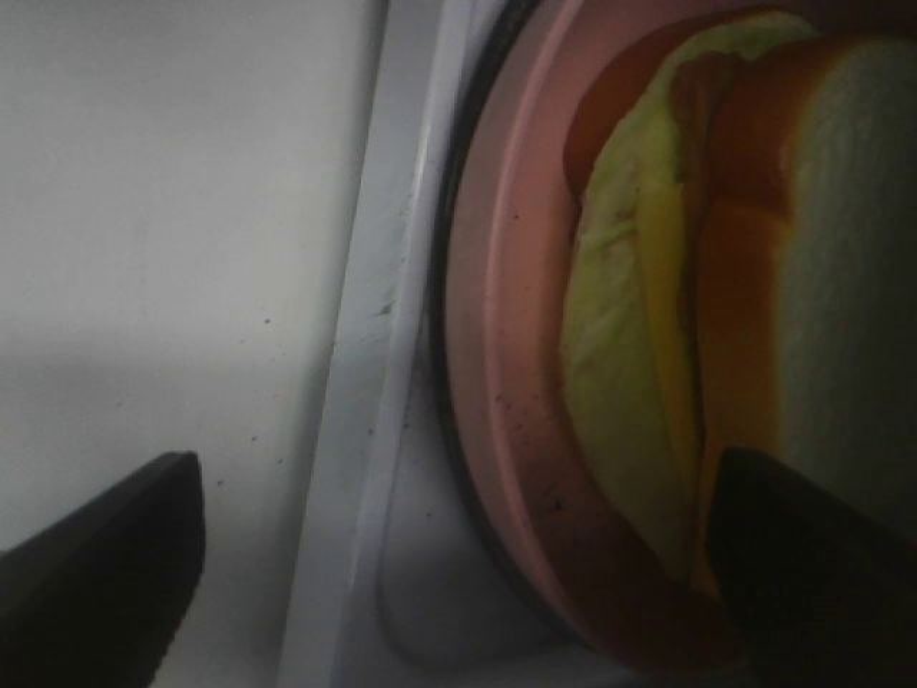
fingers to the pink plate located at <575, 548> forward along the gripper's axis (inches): 2.3
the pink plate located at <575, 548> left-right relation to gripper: right
